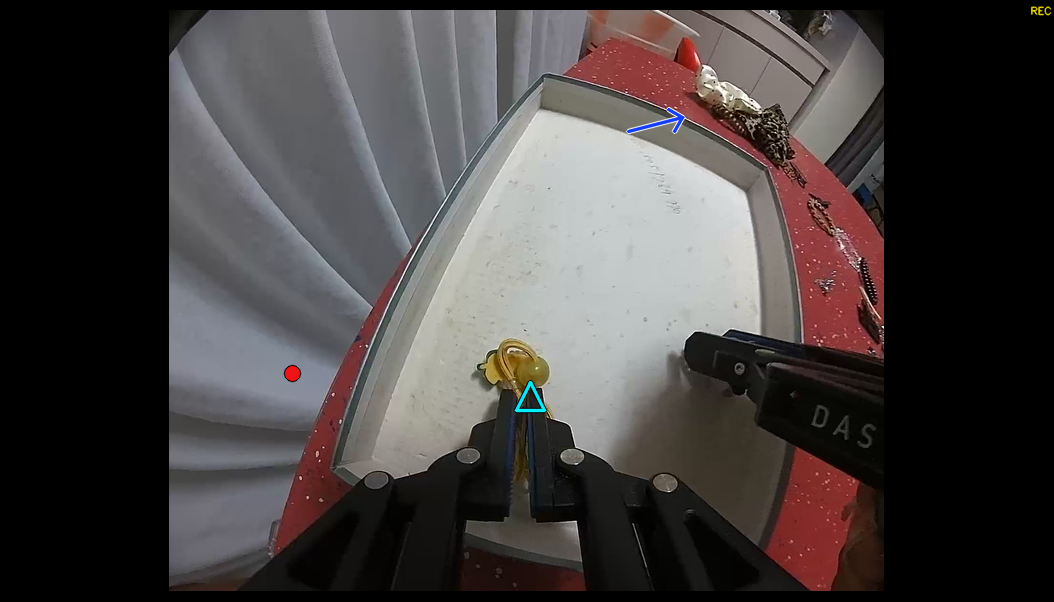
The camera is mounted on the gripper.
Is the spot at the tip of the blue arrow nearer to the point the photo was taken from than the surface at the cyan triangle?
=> No.
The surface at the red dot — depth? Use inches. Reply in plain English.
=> It's 12.0 inches away.
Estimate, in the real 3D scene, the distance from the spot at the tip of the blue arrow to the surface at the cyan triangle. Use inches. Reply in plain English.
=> approx 9.3 inches
